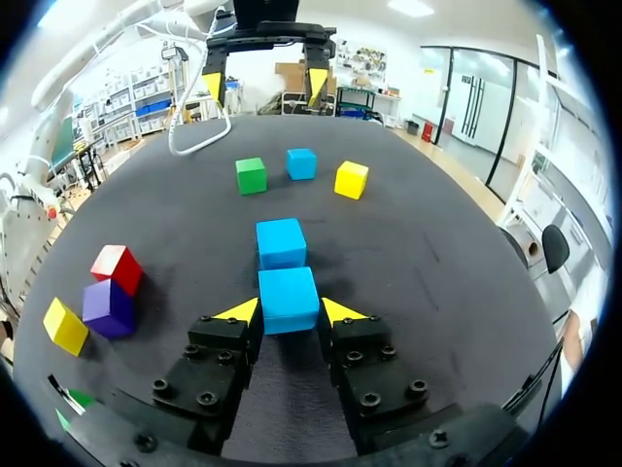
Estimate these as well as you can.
If each object's y is its pixel distance from the top edge of the image, which is nearer zero, the small solid blue cube @ (288,294) or the green cube @ (251,170)?
A: the green cube
B: the small solid blue cube
Answer:
A
To shift the view from the yellow cube @ (351,180) toward the green cube @ (251,170), should the camera pan left or right?
A: left
B: right
Answer:
A
Scanning the photo from top to bottom, do you reach the small solid blue cube @ (288,294) after the green cube @ (251,170)?
A: yes
B: no
Answer:
A
